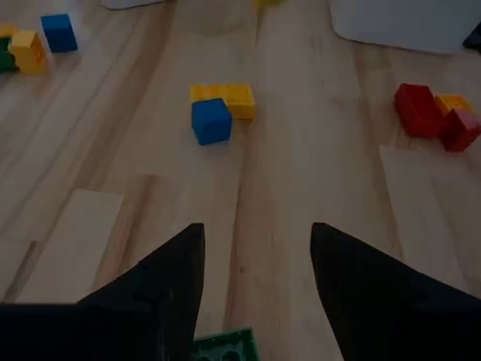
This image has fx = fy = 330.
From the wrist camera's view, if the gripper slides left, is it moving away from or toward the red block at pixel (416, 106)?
Away from.

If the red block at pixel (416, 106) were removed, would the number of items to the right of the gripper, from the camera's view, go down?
Yes.

